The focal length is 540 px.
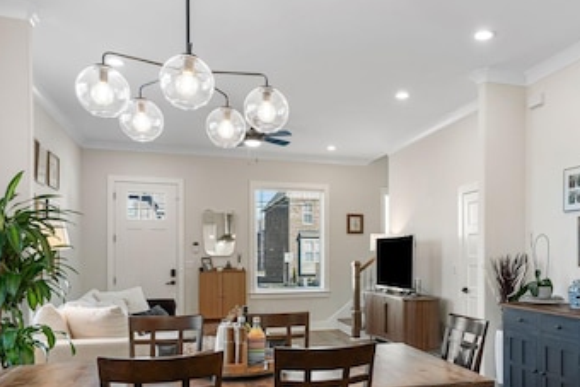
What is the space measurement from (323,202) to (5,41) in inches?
224

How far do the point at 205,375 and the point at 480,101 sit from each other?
12.9ft

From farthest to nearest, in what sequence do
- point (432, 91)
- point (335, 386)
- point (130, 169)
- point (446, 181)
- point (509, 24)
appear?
point (130, 169)
point (446, 181)
point (432, 91)
point (509, 24)
point (335, 386)

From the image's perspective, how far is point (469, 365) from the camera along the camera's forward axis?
2.77 metres

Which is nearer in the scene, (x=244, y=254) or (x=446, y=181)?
(x=446, y=181)

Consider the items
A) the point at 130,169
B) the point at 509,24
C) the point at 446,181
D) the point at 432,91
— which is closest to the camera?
the point at 509,24

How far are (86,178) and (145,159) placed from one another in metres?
0.86

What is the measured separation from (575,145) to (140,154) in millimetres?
6330

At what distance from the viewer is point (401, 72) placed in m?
5.03

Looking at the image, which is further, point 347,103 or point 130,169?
point 130,169

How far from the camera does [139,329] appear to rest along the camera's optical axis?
10.7ft

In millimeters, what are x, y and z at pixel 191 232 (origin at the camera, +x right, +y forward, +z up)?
(-1456, 8569, -634)

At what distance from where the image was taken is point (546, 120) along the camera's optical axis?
180 inches

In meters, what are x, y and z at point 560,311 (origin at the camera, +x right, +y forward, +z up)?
(1.95, 3.58, -0.84)

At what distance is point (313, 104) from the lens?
6177mm

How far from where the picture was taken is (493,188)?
4.69 metres

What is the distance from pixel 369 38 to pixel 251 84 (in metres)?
1.61

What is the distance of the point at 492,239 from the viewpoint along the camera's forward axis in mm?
4612

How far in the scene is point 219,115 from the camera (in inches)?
133

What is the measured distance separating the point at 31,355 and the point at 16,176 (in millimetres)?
1172

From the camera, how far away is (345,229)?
29.9 ft

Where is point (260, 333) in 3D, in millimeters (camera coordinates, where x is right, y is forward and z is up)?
(-137, 2576, -675)
